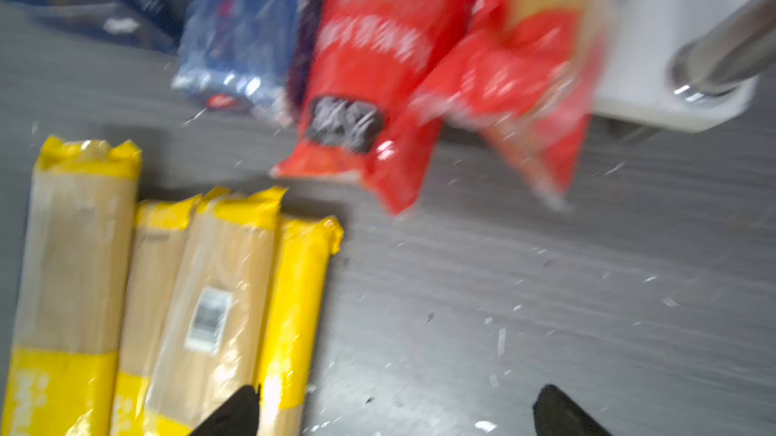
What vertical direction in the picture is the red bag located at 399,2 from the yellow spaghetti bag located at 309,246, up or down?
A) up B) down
A

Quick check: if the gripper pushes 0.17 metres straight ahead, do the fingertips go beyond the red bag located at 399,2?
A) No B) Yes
B

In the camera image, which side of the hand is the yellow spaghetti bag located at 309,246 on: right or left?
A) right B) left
B

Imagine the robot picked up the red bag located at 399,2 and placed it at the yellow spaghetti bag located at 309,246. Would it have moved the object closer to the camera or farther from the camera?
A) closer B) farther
B

